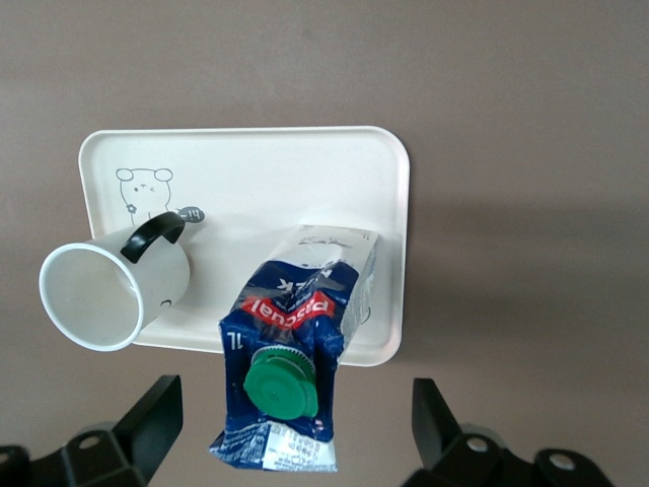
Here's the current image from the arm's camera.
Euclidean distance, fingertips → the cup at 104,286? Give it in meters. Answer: 0.285 m.
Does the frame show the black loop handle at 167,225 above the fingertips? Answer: Yep.
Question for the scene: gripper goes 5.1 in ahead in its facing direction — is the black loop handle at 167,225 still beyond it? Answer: Yep.
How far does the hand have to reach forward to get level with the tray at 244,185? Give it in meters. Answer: 0.203 m.
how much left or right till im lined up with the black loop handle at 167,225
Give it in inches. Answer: Left: 4.7 in.
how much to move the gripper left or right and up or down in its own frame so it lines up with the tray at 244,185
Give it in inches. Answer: Left: 2.4 in and up: 3.6 in.
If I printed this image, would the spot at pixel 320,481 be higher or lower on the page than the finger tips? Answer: Lower.
